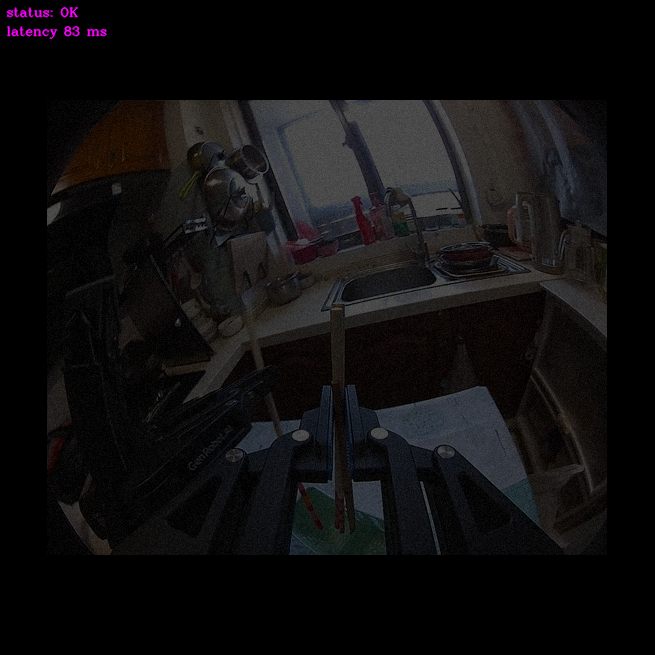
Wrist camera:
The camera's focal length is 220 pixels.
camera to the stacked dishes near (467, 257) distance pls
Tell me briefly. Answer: Around 65.9 centimetres.
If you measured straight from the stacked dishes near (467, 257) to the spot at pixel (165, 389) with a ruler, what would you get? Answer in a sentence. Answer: It comes to 125.8 centimetres.
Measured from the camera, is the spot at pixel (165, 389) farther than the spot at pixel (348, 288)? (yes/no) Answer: no
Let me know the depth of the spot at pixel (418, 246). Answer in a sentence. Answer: It's about 94.3 centimetres away.
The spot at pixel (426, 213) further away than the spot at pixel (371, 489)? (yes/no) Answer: yes
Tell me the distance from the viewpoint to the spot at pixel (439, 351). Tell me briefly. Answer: Close to 63.5 centimetres.
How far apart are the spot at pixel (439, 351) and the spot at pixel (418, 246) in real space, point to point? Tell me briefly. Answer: 59.2 centimetres
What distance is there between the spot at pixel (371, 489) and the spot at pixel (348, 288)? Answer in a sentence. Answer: My estimate is 80.3 centimetres.
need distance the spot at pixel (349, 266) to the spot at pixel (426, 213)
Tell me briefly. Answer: Roughly 52.6 centimetres in a straight line.
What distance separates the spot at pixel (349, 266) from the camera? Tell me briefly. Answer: About 108.2 centimetres from the camera.
